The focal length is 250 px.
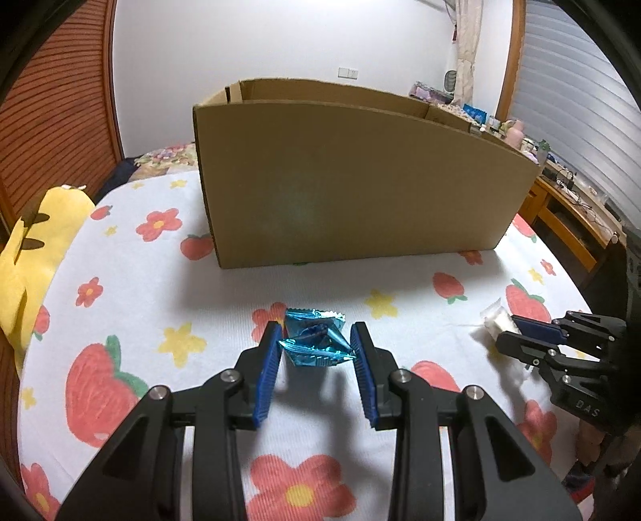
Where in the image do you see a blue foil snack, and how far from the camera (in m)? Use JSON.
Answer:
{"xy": [315, 338], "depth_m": 0.109}

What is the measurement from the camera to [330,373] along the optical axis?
0.134m

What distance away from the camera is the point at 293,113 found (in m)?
0.106

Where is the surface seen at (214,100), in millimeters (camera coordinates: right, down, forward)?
(-68, -108, 124)

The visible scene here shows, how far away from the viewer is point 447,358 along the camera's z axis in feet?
0.478

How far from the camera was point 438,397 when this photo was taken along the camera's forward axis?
0.218 feet

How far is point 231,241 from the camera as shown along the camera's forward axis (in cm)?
16.2

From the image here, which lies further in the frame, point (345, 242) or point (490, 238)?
point (490, 238)

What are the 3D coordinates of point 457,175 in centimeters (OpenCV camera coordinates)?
(10.3, -6.7, 15.4)

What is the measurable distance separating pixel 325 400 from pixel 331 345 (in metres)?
0.041

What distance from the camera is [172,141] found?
61.23 inches

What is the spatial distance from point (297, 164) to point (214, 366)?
126mm

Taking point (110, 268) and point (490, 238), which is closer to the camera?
point (110, 268)

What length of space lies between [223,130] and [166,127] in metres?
2.052

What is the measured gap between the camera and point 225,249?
16.6 centimetres

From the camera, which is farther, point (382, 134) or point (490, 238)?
point (490, 238)

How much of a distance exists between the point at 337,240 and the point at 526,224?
1.274 feet

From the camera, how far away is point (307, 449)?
0.101 metres

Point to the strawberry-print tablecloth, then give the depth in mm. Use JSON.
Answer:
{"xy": [132, 289], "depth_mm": 154}
